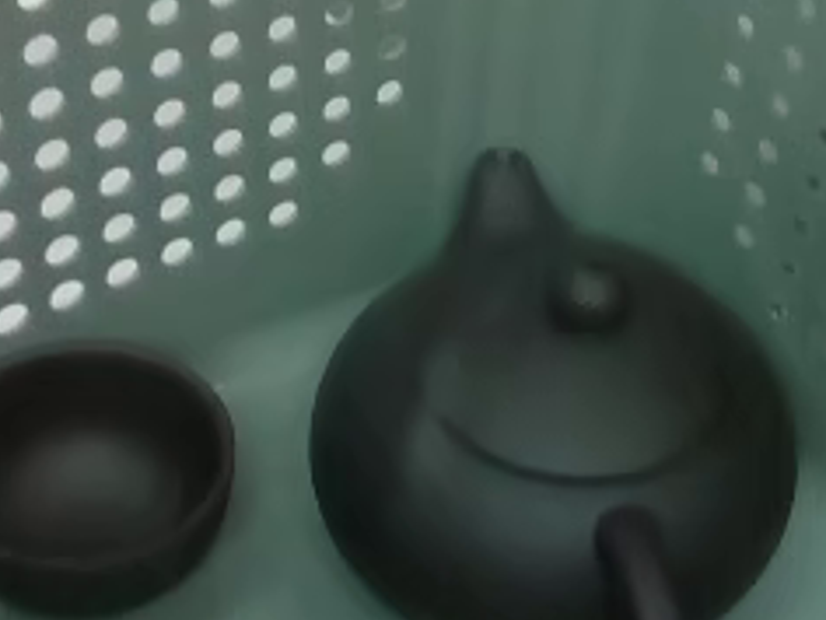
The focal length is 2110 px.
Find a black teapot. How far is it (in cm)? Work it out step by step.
Pixel: (554, 453)
Opposite edges: (366, 313), (736, 597)
Span in the image = √((736 − 366)² + (597 − 313)²) = 466 px
Real span ≈ 7.9 cm
Distance from the camera = focal length × real span / span in the image = 2110 × 7.9 / 466 = 35.8 cm
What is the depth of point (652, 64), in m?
0.38
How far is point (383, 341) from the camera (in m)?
0.36
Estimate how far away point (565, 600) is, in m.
0.34
